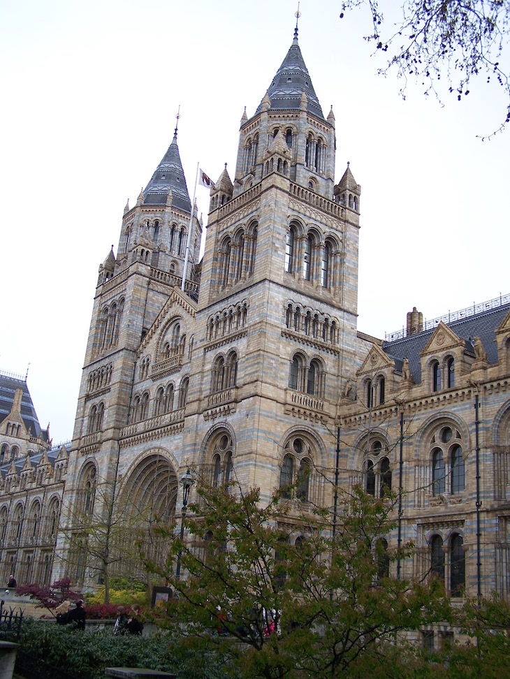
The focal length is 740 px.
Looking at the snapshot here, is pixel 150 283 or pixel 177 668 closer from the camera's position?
pixel 177 668

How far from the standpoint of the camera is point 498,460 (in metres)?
32.2

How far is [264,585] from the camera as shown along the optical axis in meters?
15.7

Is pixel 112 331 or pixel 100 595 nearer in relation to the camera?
pixel 100 595

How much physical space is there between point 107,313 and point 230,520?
43799 mm

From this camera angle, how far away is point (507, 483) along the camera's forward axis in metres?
31.7

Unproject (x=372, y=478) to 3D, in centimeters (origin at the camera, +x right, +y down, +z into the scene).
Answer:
(615, 733, 3916)

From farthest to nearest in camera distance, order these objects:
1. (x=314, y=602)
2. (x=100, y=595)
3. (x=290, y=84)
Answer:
(x=290, y=84) > (x=100, y=595) > (x=314, y=602)

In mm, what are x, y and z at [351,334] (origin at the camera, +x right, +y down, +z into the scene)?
(5598, -265, 43406)

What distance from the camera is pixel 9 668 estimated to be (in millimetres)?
16062

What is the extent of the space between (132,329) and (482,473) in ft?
97.0

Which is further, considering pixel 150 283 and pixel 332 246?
pixel 150 283

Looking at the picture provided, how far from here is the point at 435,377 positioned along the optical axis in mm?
36812

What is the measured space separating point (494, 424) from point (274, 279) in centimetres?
1410

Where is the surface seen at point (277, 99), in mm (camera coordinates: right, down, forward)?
(1458, -15414, 47844)

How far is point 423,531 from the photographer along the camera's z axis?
34125 millimetres

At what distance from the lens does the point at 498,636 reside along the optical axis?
16312 mm

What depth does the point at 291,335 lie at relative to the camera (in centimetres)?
4012

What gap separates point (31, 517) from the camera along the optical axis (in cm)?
7294

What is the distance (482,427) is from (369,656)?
66.5 feet

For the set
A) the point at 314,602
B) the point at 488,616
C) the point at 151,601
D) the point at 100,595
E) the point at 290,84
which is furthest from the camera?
the point at 290,84

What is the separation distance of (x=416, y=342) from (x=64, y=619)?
27.4 metres

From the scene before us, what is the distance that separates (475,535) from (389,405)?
8.50 metres
